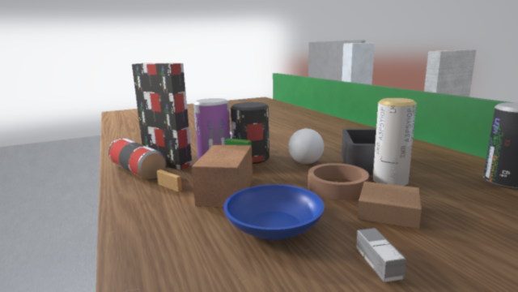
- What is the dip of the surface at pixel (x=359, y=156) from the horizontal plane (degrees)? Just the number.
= 90
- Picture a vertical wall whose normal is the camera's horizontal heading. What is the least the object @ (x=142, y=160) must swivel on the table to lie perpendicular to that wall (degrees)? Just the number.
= 44
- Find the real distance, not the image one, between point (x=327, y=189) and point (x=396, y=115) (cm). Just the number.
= 14.7
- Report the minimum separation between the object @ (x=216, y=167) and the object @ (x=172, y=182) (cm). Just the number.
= 3.9
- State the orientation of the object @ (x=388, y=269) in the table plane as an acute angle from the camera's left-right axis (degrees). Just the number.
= 80
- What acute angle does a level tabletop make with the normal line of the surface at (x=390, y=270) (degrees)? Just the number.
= 0
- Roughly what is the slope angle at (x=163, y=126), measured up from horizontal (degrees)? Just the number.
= 90
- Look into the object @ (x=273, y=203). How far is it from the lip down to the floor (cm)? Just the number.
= 2.7
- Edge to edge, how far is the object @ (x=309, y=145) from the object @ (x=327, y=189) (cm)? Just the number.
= 4.5
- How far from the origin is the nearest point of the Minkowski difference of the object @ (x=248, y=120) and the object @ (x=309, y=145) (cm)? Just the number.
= 4.1
